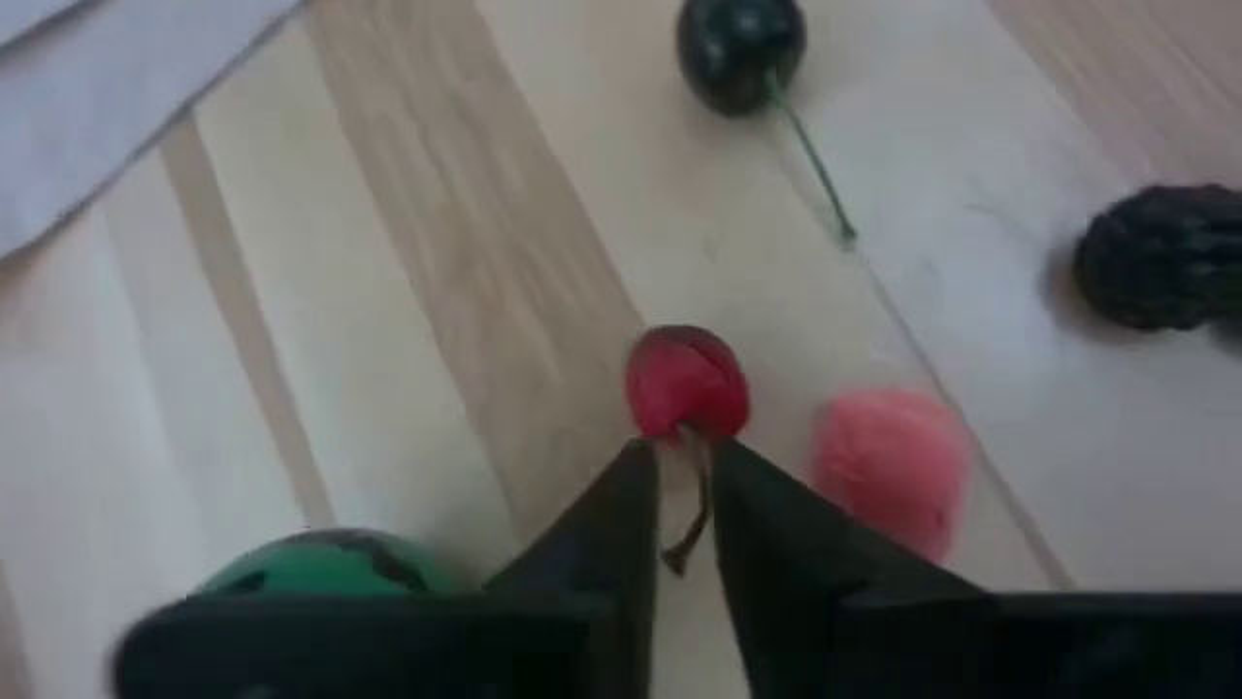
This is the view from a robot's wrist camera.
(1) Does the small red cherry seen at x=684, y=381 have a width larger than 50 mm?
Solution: no
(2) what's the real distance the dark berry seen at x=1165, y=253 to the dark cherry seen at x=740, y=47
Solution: 75 mm
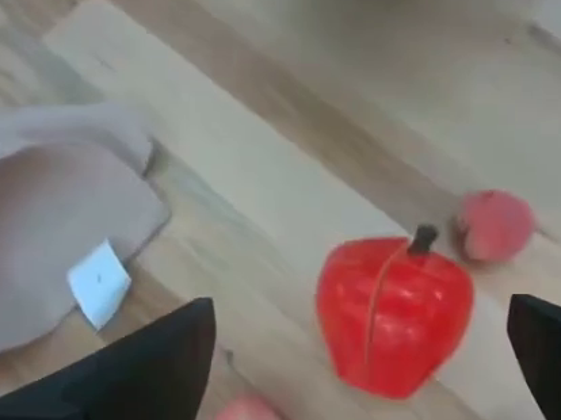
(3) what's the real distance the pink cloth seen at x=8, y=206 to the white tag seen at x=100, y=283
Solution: 64 mm
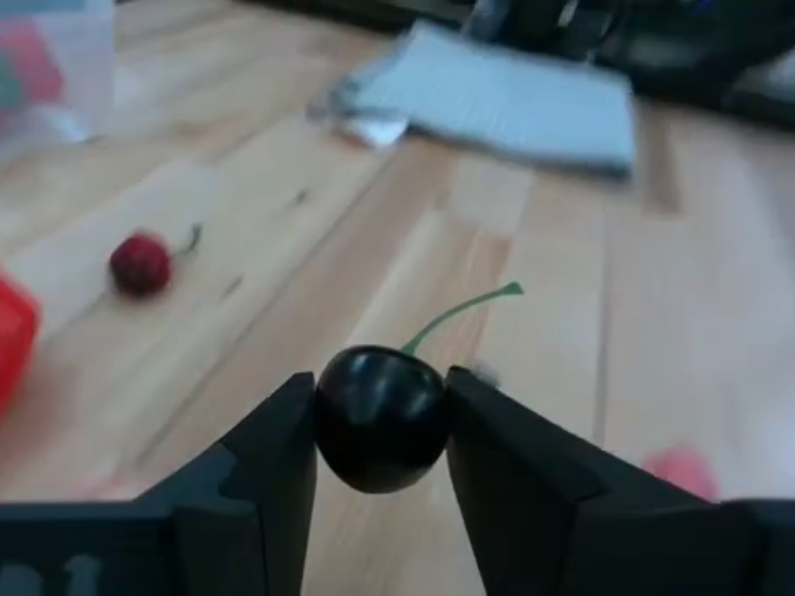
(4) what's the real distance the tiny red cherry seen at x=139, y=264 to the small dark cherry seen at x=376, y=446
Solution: 133 mm
